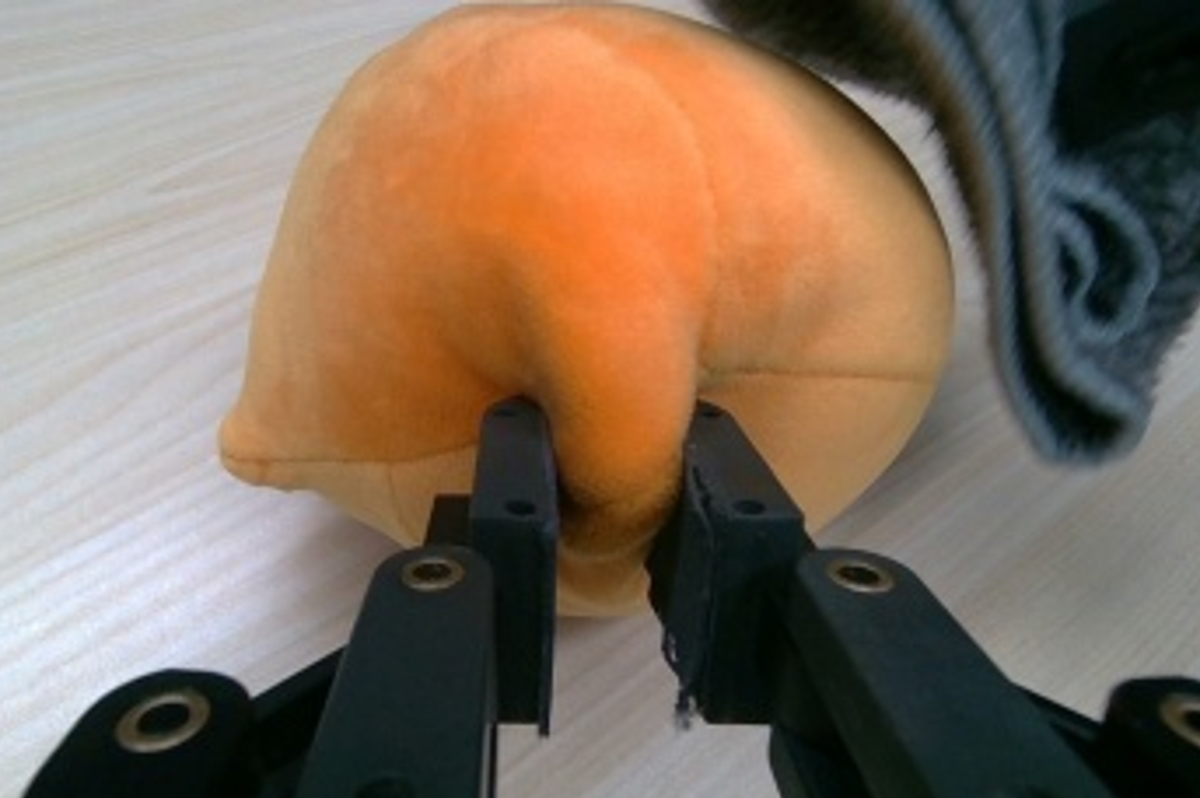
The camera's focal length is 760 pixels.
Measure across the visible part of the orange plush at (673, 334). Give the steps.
True span ≈ 11.4 cm
Edges: (294, 178), (909, 431)
Span in pixels = √((909 − 294)² + (431 − 178)²) = 665 px
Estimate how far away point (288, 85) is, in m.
0.285
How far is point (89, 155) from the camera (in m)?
0.253
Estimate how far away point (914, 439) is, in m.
0.223
